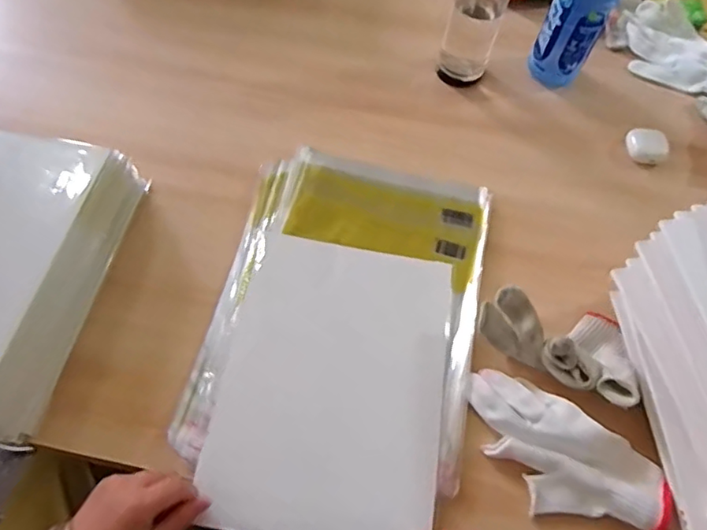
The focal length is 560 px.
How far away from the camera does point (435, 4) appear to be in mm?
848

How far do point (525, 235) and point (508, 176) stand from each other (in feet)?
0.302

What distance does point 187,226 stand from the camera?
625 mm

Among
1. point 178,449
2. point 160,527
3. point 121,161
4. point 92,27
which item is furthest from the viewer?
point 92,27

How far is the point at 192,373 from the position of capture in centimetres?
53.3

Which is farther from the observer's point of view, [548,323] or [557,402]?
[548,323]

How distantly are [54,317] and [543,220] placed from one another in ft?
1.757

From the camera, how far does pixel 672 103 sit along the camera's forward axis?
2.508 ft

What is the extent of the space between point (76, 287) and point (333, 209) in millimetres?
277

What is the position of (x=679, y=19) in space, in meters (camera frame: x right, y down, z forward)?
(0.465, -0.354, 0.815)

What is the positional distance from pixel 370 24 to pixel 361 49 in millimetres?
57

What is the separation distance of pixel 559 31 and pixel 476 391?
18.42 inches

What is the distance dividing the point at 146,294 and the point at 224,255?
0.298 feet

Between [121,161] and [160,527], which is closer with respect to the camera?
[160,527]

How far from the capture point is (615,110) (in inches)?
29.94

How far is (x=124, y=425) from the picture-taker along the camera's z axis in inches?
20.11

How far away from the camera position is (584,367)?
1.756 feet

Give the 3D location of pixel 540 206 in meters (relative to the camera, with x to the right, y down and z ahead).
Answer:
(0.225, -0.071, 0.688)

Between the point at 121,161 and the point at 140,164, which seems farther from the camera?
the point at 140,164

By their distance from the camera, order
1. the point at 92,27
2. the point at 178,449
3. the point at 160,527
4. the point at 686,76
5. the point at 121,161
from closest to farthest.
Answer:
the point at 160,527, the point at 178,449, the point at 121,161, the point at 92,27, the point at 686,76

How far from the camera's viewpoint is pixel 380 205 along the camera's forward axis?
2.122 feet

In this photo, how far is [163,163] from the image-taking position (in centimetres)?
66.3

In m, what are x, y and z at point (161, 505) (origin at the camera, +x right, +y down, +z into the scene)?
(-0.148, 0.184, 0.431)
